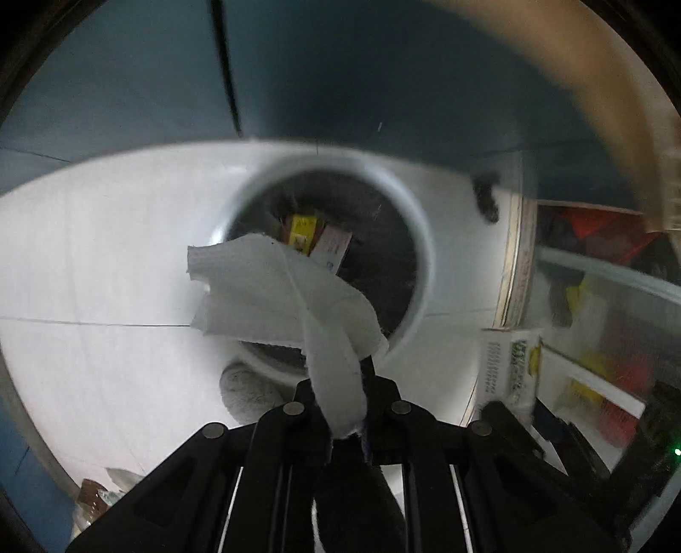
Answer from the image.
Point (430, 287) sits 30 centimeters from the camera.
Between point (157, 161) and point (459, 417), the one lying at greater depth is point (459, 417).
The range from the camera to point (275, 161) is 43 centimeters.
The straight-line distance between point (430, 287) and point (212, 167) is 42 centimeters.
Point (212, 167) has a depth from the camera of 40 centimeters.
